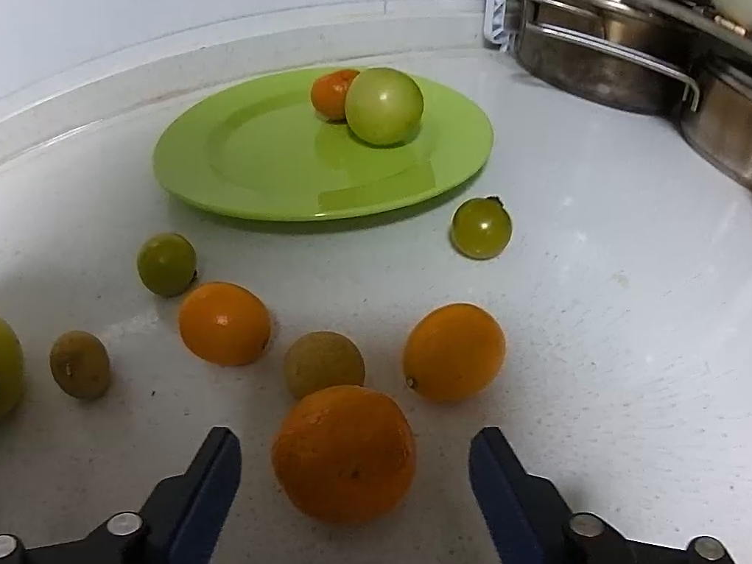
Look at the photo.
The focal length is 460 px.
Operator: For my depth test, please say which of the green plate and the big orange located at (342, 455) is the farther object.
Robot: green plate
Operator: teleop here, will the big orange located at (342, 455) fit between the pads at 8.2 centimetres open?
Robot: Yes.
Operator: I'd like to know the distance between the big orange located at (342, 455) and the green plate located at (252, 152). Use centimeters. A rough figure will do.
Robot: 23
